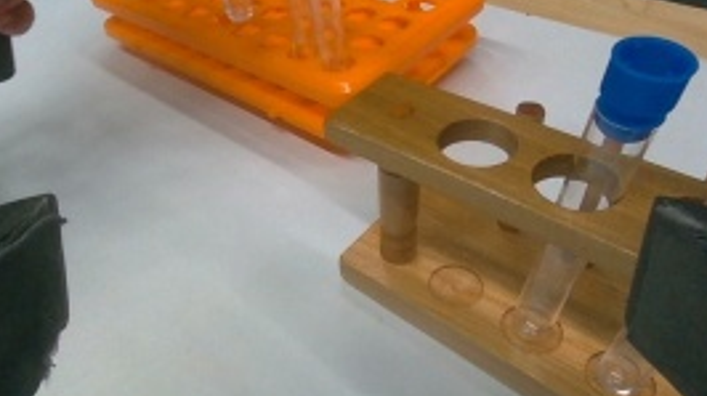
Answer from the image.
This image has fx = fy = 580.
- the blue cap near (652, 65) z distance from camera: 4.9 inches
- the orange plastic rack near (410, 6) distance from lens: 12.5 inches
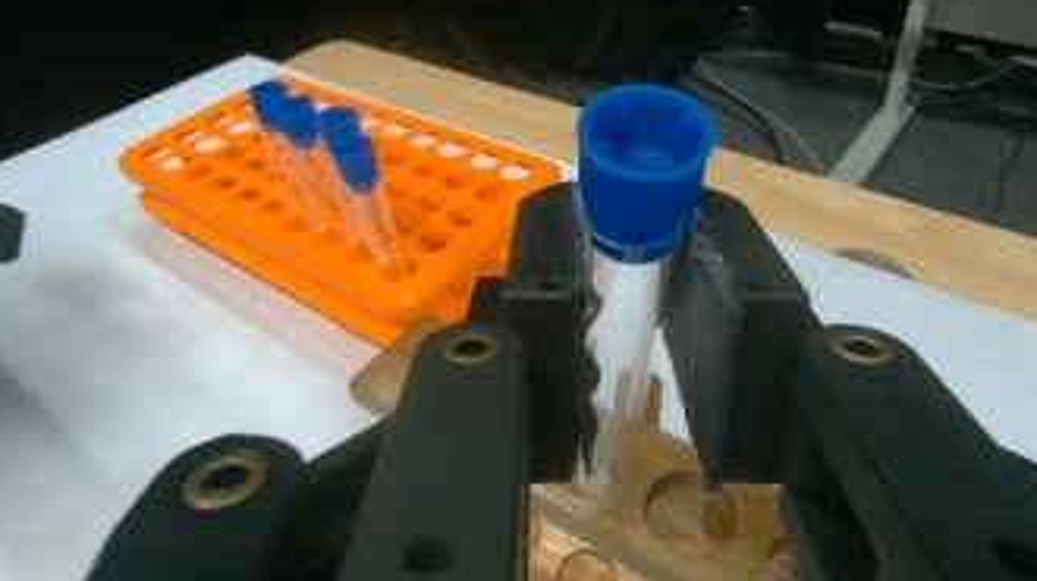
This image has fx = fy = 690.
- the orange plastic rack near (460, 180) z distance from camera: 14.4 inches
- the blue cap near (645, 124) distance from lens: 2.8 inches
